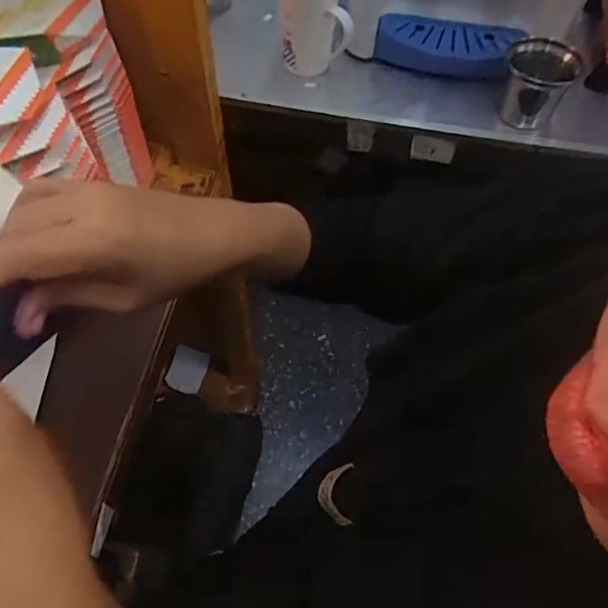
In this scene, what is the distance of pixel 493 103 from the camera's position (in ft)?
2.364

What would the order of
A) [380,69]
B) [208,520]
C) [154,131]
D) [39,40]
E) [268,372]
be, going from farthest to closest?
[268,372] > [208,520] > [380,69] > [154,131] > [39,40]

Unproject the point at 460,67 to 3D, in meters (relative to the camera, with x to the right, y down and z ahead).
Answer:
(0.221, -0.334, 0.744)

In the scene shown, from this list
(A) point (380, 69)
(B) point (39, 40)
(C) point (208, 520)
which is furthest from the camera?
(C) point (208, 520)

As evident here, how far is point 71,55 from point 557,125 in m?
0.601

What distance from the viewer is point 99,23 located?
48.1 cm

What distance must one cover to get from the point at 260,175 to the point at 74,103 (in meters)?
0.442

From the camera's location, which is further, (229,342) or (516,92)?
(229,342)

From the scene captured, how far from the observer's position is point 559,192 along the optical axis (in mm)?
761

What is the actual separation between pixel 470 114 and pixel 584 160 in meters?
0.169

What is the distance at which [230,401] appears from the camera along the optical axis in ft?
3.941

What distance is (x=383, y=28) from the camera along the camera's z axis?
2.499ft

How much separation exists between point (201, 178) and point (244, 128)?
0.195 metres

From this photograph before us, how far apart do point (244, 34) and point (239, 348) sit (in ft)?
2.105

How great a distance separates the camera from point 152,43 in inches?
20.91

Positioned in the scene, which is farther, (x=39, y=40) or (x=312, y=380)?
(x=312, y=380)

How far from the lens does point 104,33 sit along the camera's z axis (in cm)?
47.8

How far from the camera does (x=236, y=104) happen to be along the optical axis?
746 mm

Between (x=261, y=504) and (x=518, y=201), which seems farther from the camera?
(x=261, y=504)

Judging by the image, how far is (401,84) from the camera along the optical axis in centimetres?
76.0

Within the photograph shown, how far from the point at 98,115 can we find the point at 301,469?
3.172ft

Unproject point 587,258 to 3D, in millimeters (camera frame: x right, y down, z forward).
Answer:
(440, -71, 817)

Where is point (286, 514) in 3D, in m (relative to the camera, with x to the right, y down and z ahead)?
(-0.020, 0.237, 0.594)
